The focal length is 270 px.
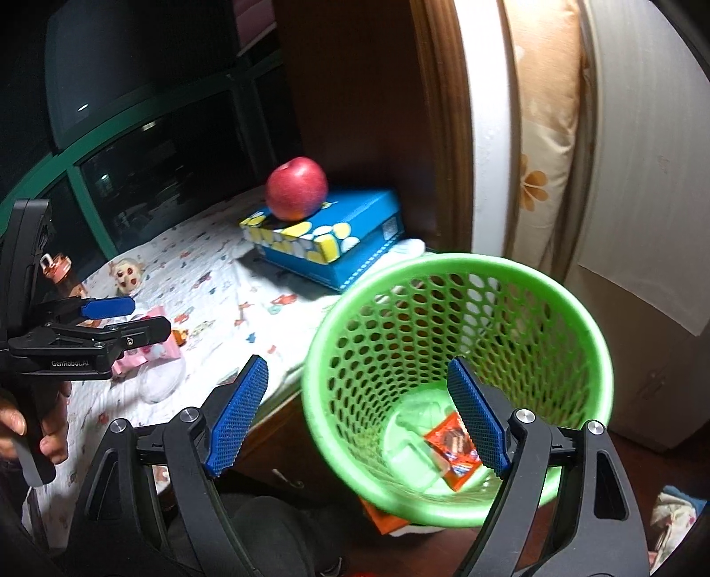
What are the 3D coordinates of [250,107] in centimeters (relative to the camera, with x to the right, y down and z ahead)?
(-36.6, -61.5, 73.9)

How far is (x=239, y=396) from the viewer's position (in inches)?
3.36

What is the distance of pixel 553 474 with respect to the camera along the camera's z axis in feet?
0.374

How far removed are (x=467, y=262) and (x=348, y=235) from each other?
0.476ft

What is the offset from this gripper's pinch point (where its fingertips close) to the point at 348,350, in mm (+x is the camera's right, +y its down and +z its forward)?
(-10, 31, 154)

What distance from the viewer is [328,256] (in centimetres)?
31.8

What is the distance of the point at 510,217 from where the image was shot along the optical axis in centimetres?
60.7

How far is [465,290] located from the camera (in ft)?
1.012

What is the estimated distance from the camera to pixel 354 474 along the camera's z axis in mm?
144

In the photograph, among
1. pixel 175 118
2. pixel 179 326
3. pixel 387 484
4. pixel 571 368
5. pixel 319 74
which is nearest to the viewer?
pixel 387 484

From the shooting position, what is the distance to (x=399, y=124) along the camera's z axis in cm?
31.2

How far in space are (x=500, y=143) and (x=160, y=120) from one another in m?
0.945

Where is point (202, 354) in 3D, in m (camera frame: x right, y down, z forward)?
(-0.216, 0.095, 0.329)

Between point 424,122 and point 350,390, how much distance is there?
32.4 cm

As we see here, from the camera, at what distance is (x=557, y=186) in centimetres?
43.9

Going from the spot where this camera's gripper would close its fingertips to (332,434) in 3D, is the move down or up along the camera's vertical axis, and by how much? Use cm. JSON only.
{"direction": "down", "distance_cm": 6.7}

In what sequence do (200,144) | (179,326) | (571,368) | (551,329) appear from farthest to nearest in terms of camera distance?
(200,144) > (179,326) > (551,329) > (571,368)

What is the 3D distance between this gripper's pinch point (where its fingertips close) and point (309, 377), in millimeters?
96

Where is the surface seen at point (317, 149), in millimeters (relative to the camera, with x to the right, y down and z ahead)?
(-75, -256, 464)

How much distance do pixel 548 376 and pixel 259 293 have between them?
0.417m

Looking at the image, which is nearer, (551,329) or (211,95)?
(551,329)

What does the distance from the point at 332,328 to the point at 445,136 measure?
0.868 feet

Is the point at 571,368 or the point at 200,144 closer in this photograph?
the point at 571,368

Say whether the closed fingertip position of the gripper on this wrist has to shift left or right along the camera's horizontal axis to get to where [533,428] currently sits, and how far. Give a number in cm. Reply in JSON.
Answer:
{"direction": "right", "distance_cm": 5.2}

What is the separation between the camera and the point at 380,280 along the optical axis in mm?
291

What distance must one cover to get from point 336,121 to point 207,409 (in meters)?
0.440

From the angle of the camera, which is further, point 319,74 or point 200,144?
point 200,144
